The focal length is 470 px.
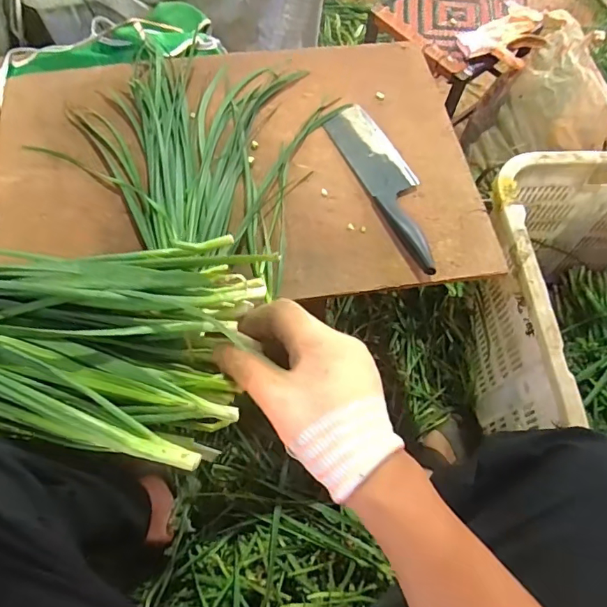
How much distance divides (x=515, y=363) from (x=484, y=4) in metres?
0.757

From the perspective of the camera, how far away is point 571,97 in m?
0.830

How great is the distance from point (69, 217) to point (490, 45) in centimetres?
83.0

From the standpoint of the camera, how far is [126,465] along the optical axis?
0.804 m

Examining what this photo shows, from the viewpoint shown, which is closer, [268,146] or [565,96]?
[268,146]

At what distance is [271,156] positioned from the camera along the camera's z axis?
646 mm

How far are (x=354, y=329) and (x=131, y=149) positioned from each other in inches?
20.62

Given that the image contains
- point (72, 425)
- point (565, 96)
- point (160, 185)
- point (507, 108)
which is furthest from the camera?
point (507, 108)

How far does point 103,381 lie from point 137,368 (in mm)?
21

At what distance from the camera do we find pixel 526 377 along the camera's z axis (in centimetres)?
69.0

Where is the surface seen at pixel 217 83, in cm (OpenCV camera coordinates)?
(-12.8, -32.6, 70.1)

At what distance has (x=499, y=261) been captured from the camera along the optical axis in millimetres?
602

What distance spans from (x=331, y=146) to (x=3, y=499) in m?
0.570

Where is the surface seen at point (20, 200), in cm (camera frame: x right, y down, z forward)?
(-35.7, -13.0, 59.7)

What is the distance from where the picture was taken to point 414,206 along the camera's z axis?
627 millimetres

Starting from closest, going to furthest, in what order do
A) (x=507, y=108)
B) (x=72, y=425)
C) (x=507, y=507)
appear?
(x=72, y=425) → (x=507, y=507) → (x=507, y=108)

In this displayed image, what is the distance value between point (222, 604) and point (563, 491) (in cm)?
54.6

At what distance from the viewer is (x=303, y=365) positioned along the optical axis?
0.974 ft

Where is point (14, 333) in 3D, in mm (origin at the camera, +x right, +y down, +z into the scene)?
(-167, 18, 273)

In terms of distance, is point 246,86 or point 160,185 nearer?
point 160,185

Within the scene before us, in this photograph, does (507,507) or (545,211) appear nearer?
(507,507)

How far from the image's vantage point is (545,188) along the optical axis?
0.805 m

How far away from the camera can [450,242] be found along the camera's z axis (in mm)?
610
